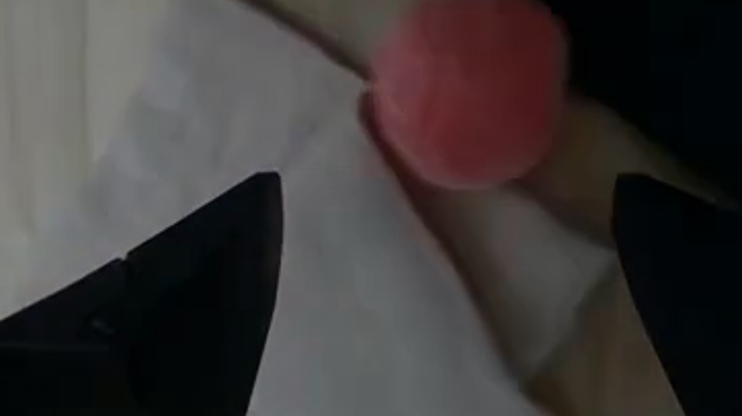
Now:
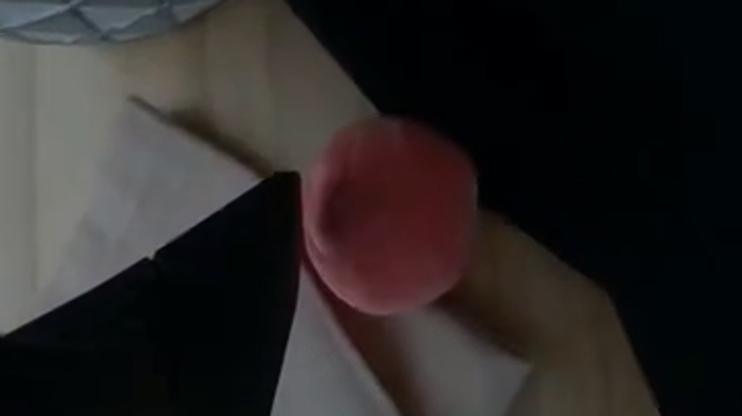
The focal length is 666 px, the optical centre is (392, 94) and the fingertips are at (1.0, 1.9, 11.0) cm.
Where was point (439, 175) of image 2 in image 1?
[524, 42]
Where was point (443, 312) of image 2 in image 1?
[523, 195]
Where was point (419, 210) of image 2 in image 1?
[501, 78]
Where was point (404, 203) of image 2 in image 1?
[485, 71]
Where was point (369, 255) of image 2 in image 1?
[450, 125]
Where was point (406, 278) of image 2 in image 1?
[487, 152]
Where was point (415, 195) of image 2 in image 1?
[497, 63]
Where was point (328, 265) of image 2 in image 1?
[400, 134]
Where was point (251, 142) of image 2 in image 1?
[316, 17]
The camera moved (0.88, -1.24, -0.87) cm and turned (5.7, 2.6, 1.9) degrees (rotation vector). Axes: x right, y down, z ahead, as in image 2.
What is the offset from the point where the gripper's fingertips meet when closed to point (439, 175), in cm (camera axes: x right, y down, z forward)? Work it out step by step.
In image 1: (524, 42)
Lens distortion: small
Corrected for the turn = (524, 42) rotated by (-5.7, -2.6, -1.9) degrees = (492, 105)
Shift in y = 105 - 175 = -70 px
Pixels from centre = 105 - 94 = 11 px
Depth = (focal length × move down - pixels from centre × move ahead) / shift = (666 × (-1.24) - 11 × (-0.87)) / (-70) = (-825.84 - (-9.57)) / (-70) = -816.27 / (-70) = 11.7 cm
Right of the camera = (x - centre x) × depth / focal length = (439 - 392) × 11.7 / 666 = 0.8 cm
Down from the camera = (y - centre y) × depth / focal length = (175 - 94) × 11.7 / 666 = 1.4 cm
From the fingertips = (right, down, depth) - fingertips = (0.8, 1.4, 11.7) - (1.0, 1.9, 11.0) = (-0.2, -0.5, 0.7) cm
If I closed now, would that point be between the fingertips? maybe
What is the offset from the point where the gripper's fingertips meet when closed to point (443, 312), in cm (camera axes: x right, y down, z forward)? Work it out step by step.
In image 1: (523, 195)
Lens distortion: small
Corrected for the turn = (523, 195) rotated by (-5.7, -2.6, -1.9) degrees = (499, 259)
Shift in x = 499 - 443 = 56 px
Pixels from centre = 499 - 392 = 107 px
Depth = (focal length × move right - pixels from centre × move ahead) / shift = (666 × 0.88 - 107 × (-0.87)) / 56 = (586.08 - (-93.09)) / 56 = 679.17 / 56 = 12.1 cm
Right of the camera = (x - centre x) × depth / focal length = (443 - 392) × 12.1 / 666 = 0.9 cm
Down from the camera = (y - centre y) × depth / focal length = (312 - 94) × 12.1 / 666 = 4.0 cm
From the fingertips = (right, down, depth) - fingertips = (0.9, 4.0, 12.1) - (1.0, 1.9, 11.0) = (-0.1, 2.1, 1.1) cm
If I closed now, would that point be between the fingertips? no
